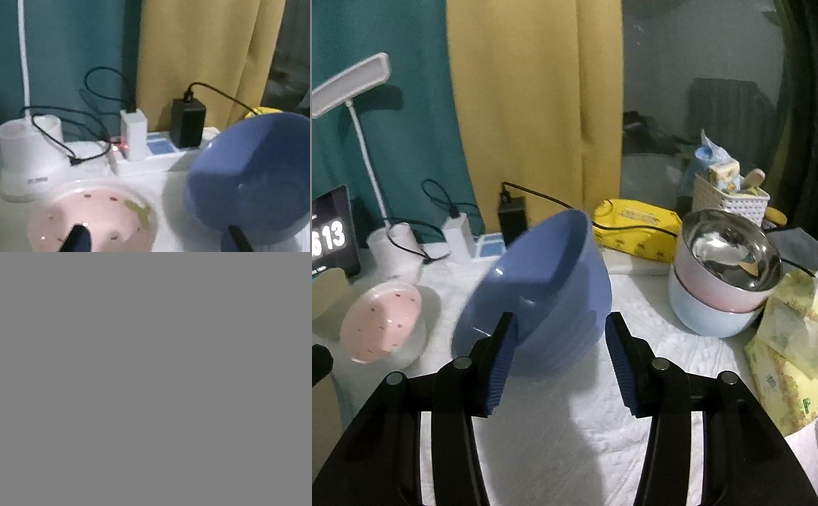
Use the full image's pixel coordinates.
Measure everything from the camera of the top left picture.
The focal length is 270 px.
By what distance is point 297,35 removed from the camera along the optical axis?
73.6 cm

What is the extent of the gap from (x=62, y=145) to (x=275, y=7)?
0.372m

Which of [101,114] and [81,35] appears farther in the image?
[101,114]

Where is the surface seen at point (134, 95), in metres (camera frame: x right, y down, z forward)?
(-0.034, -0.051, 0.432)

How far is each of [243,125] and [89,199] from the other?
0.205 metres

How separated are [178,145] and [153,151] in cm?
3.9

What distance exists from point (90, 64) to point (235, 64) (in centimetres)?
22.2

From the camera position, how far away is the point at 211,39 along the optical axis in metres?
0.367

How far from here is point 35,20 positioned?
304mm

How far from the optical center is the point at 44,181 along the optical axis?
325 millimetres

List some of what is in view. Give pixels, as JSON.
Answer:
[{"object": "pink dish", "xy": [93, 227]}]

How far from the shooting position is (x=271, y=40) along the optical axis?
38.6cm

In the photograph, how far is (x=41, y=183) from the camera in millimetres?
323

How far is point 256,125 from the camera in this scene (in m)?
0.317

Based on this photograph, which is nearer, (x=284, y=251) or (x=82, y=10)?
(x=284, y=251)

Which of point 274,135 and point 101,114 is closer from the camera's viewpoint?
point 274,135

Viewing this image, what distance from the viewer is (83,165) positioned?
37.8cm

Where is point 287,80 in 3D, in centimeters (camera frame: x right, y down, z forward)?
(41.7, -15.7, 76.4)
